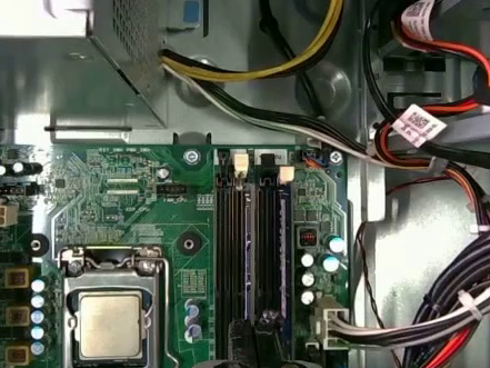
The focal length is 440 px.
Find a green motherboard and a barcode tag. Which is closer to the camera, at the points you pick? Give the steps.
Green motherboard: at (43, 274), depth ≈ 21.5 cm
Barcode tag: at (417, 126), depth ≈ 15.2 cm
Compare the depths: 15.2 < 21.5
Closer: barcode tag
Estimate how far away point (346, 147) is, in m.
0.21
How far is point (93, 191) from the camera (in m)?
0.22
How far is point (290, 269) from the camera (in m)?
0.21
